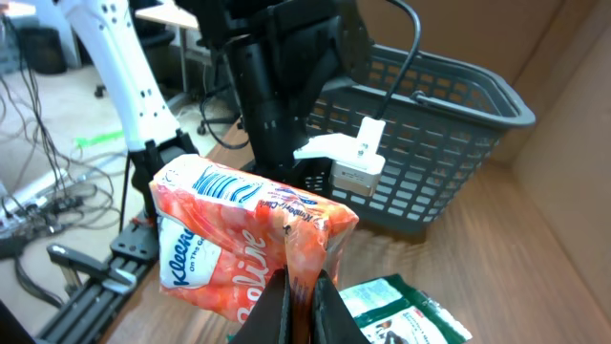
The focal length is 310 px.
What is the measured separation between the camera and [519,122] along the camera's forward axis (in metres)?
0.415

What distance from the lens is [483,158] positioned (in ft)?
1.573

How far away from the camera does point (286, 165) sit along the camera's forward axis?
274 mm

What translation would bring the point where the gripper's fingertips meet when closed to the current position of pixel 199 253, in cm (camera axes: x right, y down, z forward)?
(-3.9, -0.4, 2.1)

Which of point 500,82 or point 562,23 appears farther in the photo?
point 562,23

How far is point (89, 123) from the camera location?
2.051 meters

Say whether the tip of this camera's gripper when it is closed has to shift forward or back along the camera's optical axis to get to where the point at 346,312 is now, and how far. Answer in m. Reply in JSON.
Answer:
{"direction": "back", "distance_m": 0.029}

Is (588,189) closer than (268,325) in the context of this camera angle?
No

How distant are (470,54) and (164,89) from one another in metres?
2.324

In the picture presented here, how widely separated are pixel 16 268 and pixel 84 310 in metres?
1.247

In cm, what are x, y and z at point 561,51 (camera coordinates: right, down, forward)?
(64.4, -29.8, 76.0)

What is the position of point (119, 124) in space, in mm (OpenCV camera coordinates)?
(-1250, -318, 2104)

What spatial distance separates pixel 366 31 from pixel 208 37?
0.425ft

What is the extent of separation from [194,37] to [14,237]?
5.260 feet

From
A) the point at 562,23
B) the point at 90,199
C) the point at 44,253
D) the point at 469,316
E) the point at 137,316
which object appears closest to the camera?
the point at 137,316

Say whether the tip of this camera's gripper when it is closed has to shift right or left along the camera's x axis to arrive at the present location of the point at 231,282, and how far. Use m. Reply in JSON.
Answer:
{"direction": "left", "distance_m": 0.026}

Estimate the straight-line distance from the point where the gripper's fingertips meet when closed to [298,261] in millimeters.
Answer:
12

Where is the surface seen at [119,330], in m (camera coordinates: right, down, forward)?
(-0.229, 0.199, 0.384)

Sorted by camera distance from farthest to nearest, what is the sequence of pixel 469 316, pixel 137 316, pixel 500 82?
pixel 500 82 → pixel 469 316 → pixel 137 316

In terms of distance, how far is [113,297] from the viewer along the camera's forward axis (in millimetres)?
399

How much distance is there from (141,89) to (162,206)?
340 millimetres

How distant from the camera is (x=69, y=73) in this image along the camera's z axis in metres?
2.566

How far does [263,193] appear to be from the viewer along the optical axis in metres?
0.103

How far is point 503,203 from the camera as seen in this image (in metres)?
0.752

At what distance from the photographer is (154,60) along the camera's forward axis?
7.794 feet

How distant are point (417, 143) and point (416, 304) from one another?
0.236m

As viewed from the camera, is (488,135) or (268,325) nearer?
(268,325)
